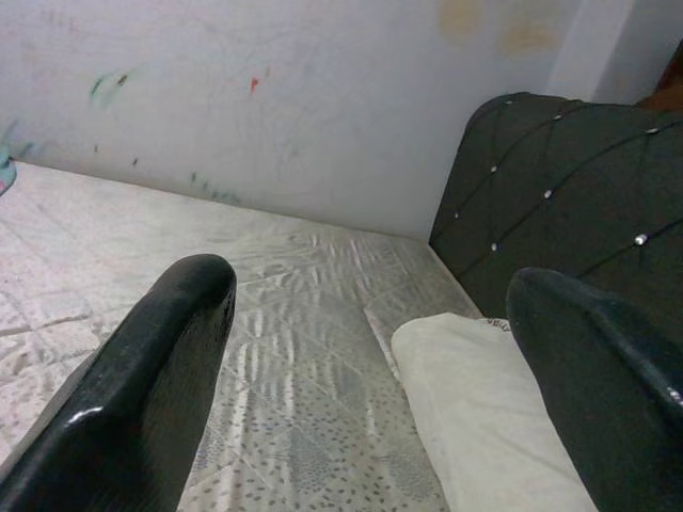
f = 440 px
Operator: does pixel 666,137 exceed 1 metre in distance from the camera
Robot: no
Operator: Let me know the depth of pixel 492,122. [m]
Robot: roughly 1.208 metres
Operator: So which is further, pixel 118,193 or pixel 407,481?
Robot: pixel 118,193
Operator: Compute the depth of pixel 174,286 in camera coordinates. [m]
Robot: roughly 0.080 metres
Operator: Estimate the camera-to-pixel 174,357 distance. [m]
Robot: roughly 0.067 metres
